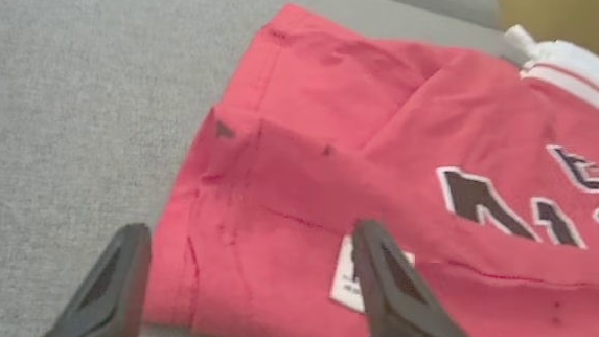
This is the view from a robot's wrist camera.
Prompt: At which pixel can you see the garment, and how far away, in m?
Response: 498,234, 0.217m

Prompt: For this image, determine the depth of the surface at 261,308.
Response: about 0.156m

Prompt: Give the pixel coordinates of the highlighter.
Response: not in view

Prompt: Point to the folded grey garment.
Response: not in view

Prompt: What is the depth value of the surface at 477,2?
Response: about 0.698m

